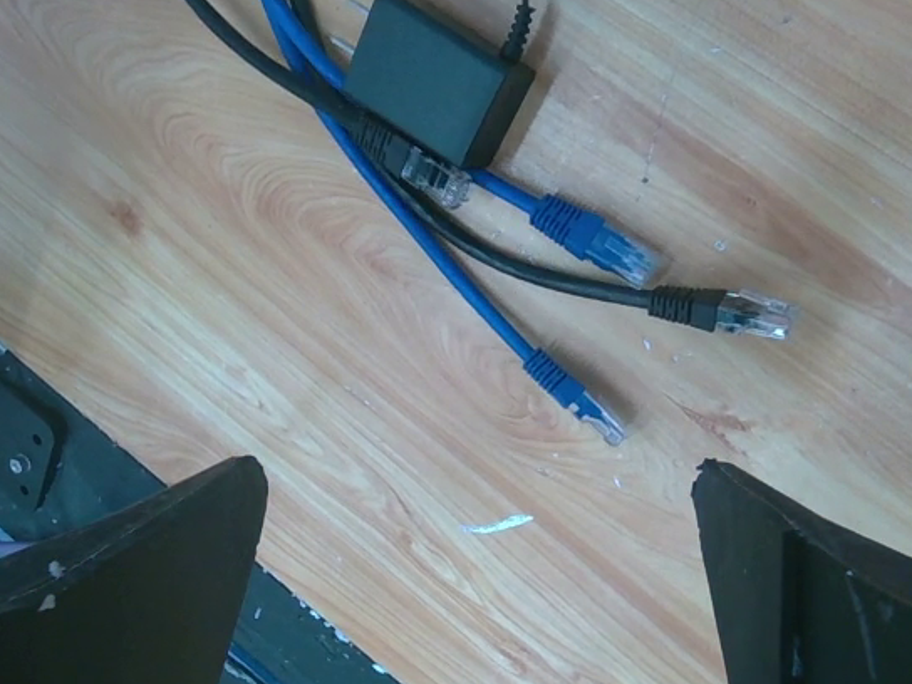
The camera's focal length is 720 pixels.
Am I to the right of the black power adapter, meaning I should slide left?
Answer: yes
Would the black power adapter remain out ahead of the end effector after it moves 9 cm forward?
Answer: yes
